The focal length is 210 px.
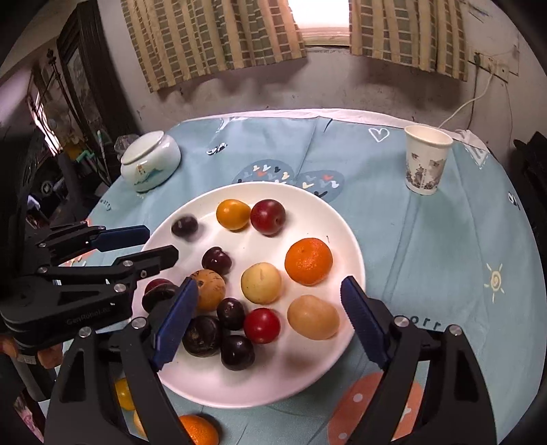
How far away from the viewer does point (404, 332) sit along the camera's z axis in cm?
6.3

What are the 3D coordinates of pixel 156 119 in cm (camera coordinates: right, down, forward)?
(-77.5, -70.3, 113.6)

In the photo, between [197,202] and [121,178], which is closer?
[197,202]

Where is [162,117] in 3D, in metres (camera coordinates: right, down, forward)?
(-0.705, -0.689, 1.114)

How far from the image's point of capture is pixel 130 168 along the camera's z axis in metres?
0.324

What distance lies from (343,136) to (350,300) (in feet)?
1.069

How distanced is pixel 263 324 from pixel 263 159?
26.9 centimetres

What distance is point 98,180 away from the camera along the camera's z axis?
1.902m

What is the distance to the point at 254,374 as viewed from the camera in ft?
0.476

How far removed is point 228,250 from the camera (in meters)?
0.241

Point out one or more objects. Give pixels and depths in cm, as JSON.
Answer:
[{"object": "pale lidded ceramic jar", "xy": [150, 166], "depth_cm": 33.0}, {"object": "white plate", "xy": [308, 359], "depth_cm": 14.0}, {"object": "paper cup", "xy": [426, 159], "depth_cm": 19.8}, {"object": "mandarin", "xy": [308, 262], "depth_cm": 17.4}]

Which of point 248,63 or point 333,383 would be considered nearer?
point 333,383

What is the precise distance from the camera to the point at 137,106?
1089 millimetres

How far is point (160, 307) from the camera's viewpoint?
0.081m

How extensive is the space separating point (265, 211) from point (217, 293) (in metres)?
0.098

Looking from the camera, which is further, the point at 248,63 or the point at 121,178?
the point at 248,63

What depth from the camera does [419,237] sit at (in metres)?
0.198

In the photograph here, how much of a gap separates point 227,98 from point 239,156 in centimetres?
78.0
